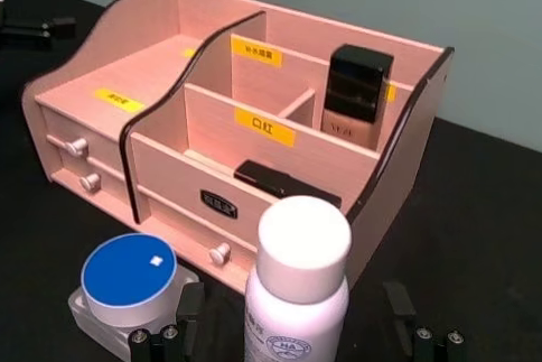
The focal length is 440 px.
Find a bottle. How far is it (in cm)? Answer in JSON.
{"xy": [297, 288], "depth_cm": 16.0}
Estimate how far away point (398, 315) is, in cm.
14.4
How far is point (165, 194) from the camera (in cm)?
31.6
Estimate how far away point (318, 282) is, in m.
0.159
